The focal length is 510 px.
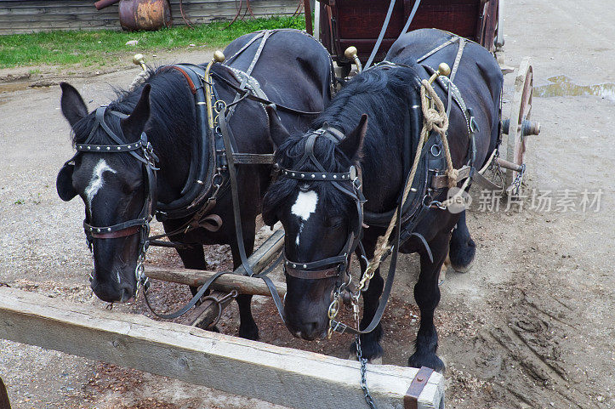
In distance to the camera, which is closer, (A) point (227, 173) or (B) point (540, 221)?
(A) point (227, 173)

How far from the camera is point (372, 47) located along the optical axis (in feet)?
15.4

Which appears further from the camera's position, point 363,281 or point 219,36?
point 219,36

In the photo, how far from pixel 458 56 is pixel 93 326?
2631mm

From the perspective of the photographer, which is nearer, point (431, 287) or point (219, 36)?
point (431, 287)

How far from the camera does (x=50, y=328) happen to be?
1.99 m

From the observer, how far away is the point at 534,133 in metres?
4.48

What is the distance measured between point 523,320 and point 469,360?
1.92 ft

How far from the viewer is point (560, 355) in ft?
10.2

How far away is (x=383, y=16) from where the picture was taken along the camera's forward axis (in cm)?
444

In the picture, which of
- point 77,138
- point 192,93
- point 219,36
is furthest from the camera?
point 219,36

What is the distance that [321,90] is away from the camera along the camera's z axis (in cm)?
401

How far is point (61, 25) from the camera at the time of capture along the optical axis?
1346cm

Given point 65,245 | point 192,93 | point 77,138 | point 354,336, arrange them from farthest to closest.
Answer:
1. point 65,245
2. point 354,336
3. point 192,93
4. point 77,138

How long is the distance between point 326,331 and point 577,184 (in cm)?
400

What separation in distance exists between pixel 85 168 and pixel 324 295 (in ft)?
3.60

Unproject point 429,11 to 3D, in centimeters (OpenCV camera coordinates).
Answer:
(103, -164, 436)

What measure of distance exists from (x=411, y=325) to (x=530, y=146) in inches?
139

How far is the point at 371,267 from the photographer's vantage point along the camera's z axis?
7.61 ft

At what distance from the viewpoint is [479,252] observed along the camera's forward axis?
13.8 feet

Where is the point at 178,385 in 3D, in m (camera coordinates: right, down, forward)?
(-0.77, 1.07, 3.02)

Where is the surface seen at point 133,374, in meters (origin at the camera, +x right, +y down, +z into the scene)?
(-1.07, 1.04, 3.11)

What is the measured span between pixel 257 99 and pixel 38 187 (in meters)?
3.78
